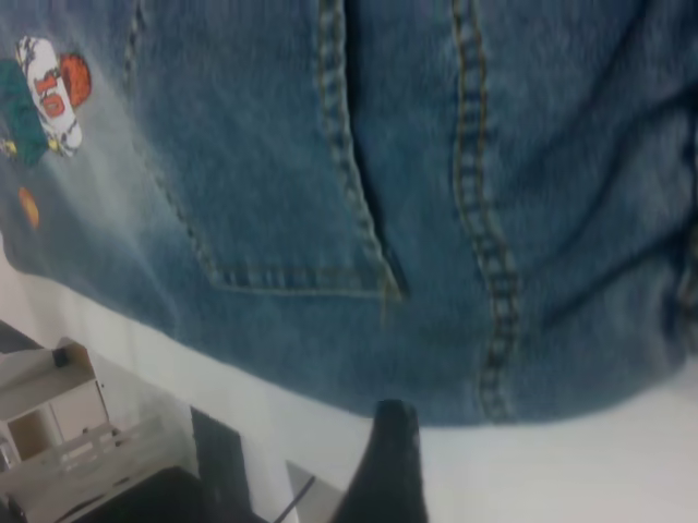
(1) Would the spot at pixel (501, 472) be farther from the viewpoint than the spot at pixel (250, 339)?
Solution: Nope.
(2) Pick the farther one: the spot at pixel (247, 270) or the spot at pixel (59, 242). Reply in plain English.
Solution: The spot at pixel (59, 242), it's more distant.
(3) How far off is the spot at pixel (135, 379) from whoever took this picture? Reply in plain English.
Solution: It's roughly 0.399 m from the lens.
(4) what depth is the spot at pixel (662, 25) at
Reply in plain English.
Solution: Somewhere near 0.122 m.
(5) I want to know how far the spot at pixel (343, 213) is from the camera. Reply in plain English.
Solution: Roughly 0.202 m.
